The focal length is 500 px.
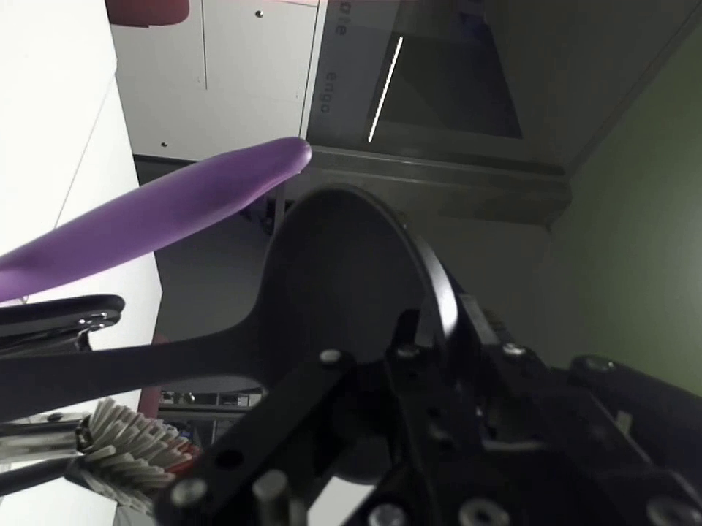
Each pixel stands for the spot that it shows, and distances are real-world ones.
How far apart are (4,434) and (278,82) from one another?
5.675 ft

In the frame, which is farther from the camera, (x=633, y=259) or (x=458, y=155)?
(x=458, y=155)

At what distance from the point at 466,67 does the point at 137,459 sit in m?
3.66

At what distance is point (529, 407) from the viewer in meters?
0.10

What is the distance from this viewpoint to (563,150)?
3.11 metres

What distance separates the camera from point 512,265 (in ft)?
10.76

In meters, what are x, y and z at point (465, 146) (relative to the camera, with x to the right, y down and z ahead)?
(0.705, -0.720, 3.087)

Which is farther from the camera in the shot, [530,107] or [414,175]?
[530,107]

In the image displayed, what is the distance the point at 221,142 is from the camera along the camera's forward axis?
2.04 metres

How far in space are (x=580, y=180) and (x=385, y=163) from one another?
3.966ft

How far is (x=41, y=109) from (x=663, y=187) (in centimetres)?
256.8

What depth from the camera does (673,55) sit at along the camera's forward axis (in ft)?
7.69

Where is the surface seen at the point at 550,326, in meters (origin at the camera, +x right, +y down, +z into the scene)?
(1.258, 0.404, 3.165)

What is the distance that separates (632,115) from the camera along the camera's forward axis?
8.537 feet

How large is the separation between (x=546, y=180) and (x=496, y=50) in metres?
1.19

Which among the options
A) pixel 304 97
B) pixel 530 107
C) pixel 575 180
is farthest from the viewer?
pixel 530 107

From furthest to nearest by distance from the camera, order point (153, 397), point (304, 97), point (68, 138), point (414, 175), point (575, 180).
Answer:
point (575, 180)
point (414, 175)
point (304, 97)
point (153, 397)
point (68, 138)

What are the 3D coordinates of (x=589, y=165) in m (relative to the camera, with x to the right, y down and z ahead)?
(1.393, -0.572, 2.934)

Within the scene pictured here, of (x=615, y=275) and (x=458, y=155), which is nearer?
(x=615, y=275)

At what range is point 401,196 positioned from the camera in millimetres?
2893

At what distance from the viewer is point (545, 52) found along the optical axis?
3.32 metres

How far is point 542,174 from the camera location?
10.226ft

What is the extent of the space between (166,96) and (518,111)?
8.179 feet
